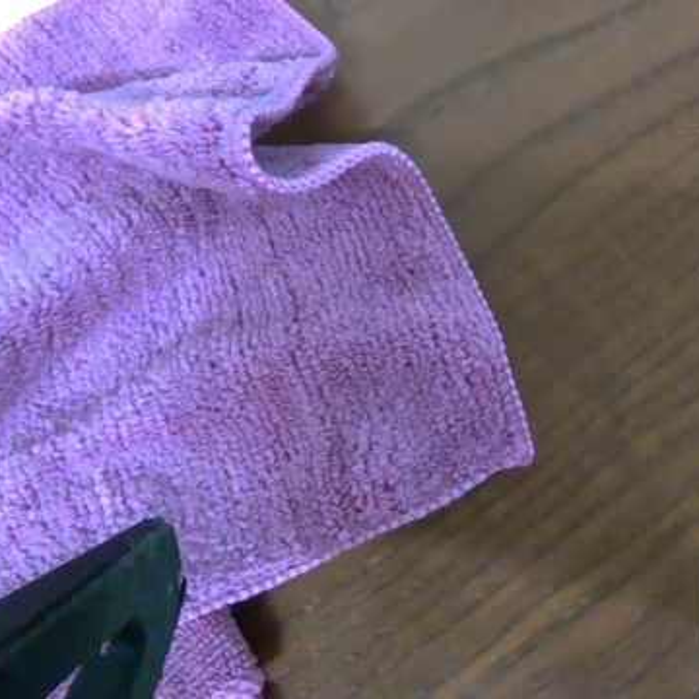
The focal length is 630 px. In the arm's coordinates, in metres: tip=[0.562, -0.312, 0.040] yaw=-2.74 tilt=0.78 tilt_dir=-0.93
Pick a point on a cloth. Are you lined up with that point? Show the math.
Cloth: at (158, 319)
Spot straight below the gripper: (484, 571)
Error right in the image ~ -0.074 m
Error up in the image ~ 0.055 m
Image right, in the arm's axes = (cos(yaw), sin(yaw)) = (cos(-2.74), sin(-2.74)) = (-0.920, -0.391)
Image up, in the arm's axes = (-sin(yaw), cos(yaw)) = (0.391, -0.920)
Move = error right * image right + error up * image up = -0.074 * (-0.920, -0.391) + 0.055 * (0.391, -0.920) = (0.090, -0.022) m
Goal = tip + move = (0.562, -0.312) + (0.090, -0.022) = (0.652, -0.334) m
Length of the move = sqrt(0.090**2 + (-0.022)**2) = 0.093 m
Lined up (within 0.02 m)? 0.093 >= 0.02, so no
